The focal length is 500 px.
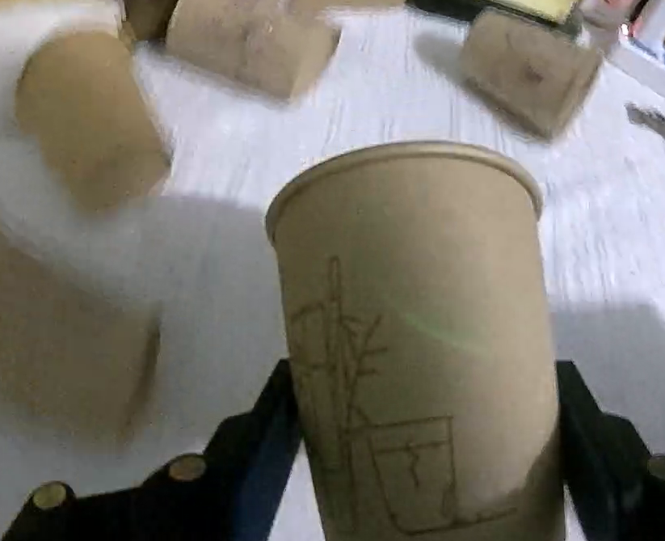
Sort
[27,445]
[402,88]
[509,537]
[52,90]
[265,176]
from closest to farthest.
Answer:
[509,537]
[27,445]
[52,90]
[265,176]
[402,88]

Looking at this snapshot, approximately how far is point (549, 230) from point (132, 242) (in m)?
0.224

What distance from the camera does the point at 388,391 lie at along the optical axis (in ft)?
0.289

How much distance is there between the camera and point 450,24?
0.370 m

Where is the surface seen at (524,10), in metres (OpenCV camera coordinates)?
(0.148, -0.212, 0.340)

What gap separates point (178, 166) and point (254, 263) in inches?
2.81

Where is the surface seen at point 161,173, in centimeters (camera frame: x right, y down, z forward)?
(-8.3, -4.4, 22.4)

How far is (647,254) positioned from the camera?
0.269m

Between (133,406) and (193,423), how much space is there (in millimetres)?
25

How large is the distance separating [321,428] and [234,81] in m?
0.236

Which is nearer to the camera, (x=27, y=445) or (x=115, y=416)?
(x=115, y=416)

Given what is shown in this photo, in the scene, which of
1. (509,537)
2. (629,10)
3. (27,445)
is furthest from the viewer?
(629,10)

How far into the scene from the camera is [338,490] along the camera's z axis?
9.4 cm

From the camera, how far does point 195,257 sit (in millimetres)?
224

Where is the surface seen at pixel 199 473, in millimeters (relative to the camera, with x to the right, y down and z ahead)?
(-24, 36, 81)

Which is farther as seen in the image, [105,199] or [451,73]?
[451,73]

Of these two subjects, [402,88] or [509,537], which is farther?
[402,88]

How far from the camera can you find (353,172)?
0.098 meters

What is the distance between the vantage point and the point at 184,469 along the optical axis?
0.082 meters

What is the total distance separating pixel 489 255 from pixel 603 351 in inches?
7.16

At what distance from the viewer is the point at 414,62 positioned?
33.0 cm

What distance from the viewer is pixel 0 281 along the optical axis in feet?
0.448

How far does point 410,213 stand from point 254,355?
0.131 metres
